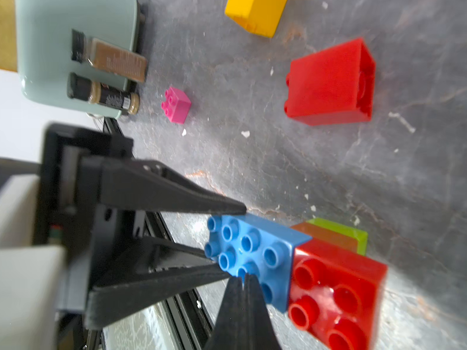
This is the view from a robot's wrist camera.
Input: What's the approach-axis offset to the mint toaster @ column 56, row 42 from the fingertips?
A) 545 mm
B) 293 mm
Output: B) 293 mm
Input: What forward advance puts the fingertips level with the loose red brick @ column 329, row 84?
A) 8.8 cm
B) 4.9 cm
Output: B) 4.9 cm
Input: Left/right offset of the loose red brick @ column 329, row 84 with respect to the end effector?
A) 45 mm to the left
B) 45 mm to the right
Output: B) 45 mm to the right
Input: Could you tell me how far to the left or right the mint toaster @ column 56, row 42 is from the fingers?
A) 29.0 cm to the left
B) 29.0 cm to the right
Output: A) 29.0 cm to the left
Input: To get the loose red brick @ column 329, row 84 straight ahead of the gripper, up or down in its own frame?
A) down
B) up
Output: B) up
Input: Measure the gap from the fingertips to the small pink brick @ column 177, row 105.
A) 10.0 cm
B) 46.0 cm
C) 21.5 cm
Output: C) 21.5 cm
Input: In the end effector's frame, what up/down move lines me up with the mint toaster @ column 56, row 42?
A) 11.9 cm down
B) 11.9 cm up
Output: B) 11.9 cm up
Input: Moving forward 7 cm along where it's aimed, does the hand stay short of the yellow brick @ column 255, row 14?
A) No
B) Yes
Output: B) Yes
